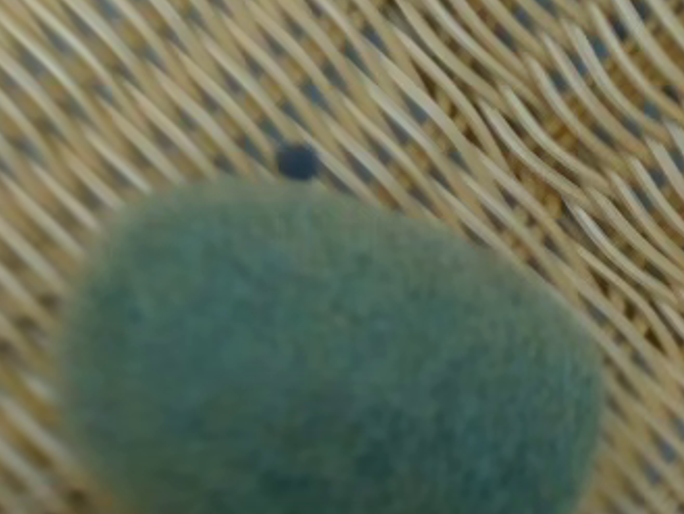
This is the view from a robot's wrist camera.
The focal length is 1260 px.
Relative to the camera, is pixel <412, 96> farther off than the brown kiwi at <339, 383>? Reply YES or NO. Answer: YES
